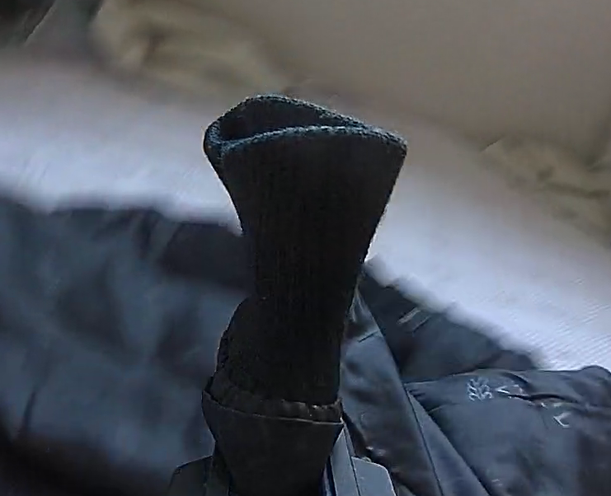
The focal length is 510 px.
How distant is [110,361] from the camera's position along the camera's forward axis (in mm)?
280

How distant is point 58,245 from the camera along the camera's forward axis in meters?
0.36

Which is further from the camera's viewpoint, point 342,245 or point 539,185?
point 539,185

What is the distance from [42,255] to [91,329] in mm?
87

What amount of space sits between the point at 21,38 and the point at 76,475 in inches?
39.17

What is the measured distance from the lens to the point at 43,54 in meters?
0.82

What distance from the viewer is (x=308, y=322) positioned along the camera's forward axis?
7.7cm

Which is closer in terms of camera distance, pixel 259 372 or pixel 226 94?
pixel 259 372

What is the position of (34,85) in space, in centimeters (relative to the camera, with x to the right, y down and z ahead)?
(-42.2, -26.9, 70.0)

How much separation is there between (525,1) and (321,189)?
881mm

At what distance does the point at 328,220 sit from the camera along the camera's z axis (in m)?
0.07

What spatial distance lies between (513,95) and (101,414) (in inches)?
33.23

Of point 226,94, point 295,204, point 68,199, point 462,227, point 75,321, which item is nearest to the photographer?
point 295,204

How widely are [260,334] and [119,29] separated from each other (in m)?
0.83

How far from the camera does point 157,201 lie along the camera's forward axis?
0.50m

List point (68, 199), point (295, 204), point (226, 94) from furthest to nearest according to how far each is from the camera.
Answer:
point (226, 94), point (68, 199), point (295, 204)

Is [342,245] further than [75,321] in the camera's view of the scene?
No

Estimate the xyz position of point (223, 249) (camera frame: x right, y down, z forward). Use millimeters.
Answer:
(-65, 1, 407)

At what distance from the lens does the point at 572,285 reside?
1.846 feet

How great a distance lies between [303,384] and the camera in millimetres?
81

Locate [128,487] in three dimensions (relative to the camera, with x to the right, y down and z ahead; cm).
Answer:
(-8.4, 11.3, 21.4)

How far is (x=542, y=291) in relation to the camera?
53.3 centimetres

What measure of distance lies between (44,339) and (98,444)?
3.64 inches
